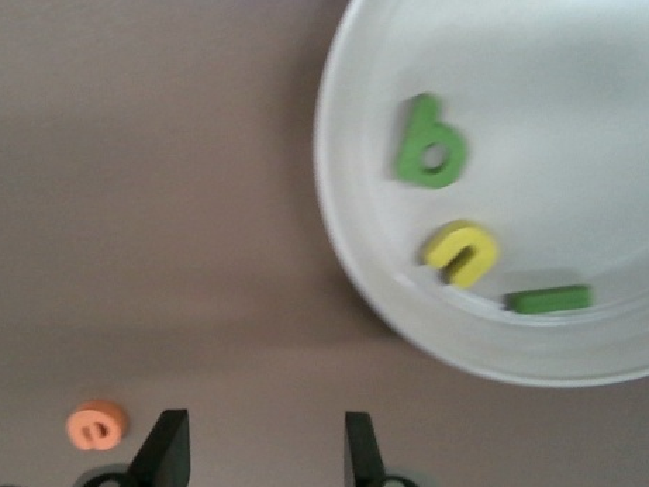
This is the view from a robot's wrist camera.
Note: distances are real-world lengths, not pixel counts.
[request] Distance of the point at (348, 289) relative to the point at (280, 448)? Roughly is fine. Tell me briefly.
[reply] ~96 millimeters
[request] Is the distance from the camera to the point at (280, 448) greater than the distance to the point at (594, 42)? True or false?
[reply] true
[request] Tell me the distance from the viewpoint to the point at (49, 7). Roughly is fine. Tell me briefly.
[reply] 192 millimeters.
[request] Estimate the true distance between the point at (575, 45) and the point at (171, 242). Roughly is fine. Tell me briefly.
[reply] About 172 millimeters apart.
[request] Who is nearer to the camera, the point at (187, 276) or the point at (575, 45)? Tell me briefly.
[reply] Going with the point at (575, 45).
[request] distance camera the point at (171, 242)
Roughly is fine. Tell me briefly.
[reply] Estimated at 228 millimeters.
